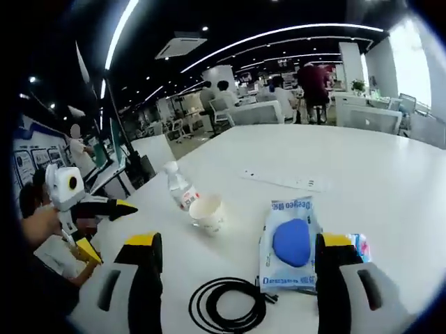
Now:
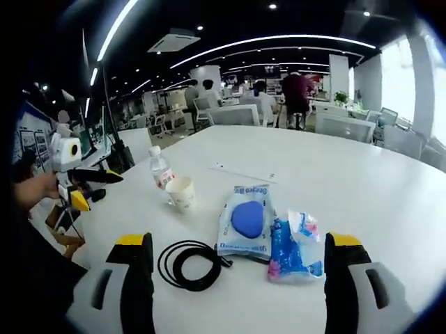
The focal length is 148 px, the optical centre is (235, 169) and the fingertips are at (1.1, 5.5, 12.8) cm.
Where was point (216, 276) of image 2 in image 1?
[262, 316]
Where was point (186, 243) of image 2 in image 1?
[222, 281]
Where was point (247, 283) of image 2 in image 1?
[297, 320]
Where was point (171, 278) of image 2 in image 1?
[206, 323]
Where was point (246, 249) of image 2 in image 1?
[294, 283]
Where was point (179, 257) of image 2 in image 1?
[213, 293]
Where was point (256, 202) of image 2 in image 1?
[300, 220]
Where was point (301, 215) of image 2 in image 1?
[354, 236]
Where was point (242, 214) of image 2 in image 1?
[284, 237]
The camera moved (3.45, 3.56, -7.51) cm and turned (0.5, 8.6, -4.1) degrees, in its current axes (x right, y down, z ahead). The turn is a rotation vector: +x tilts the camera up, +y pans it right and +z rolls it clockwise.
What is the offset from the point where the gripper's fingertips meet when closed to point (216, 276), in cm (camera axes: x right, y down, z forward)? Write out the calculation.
Same point in image 1: (262, 316)
Lens distortion: too large to triangulate
Depth by eye: about 22.0 cm
Right of the camera: about -3.6 cm
Down from the camera: about 19.8 cm
From the fingertips = (right, down, depth) - fingertips = (-3.6, 19.8, 22.0) - (1.1, 5.5, 12.8) = (-4.7, 14.3, 9.2) cm
Between the fingers? no
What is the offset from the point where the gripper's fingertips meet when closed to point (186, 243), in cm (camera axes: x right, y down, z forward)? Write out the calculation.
Same point in image 1: (222, 281)
Lens distortion: too large to triangulate
Depth by eye: about 27.7 cm
Right of the camera: about -10.6 cm
Down from the camera: about 16.1 cm
From the fingertips = (right, down, depth) - fingertips = (-10.6, 16.1, 27.7) - (1.1, 5.5, 12.8) = (-11.7, 10.6, 14.9) cm
Between the fingers? no
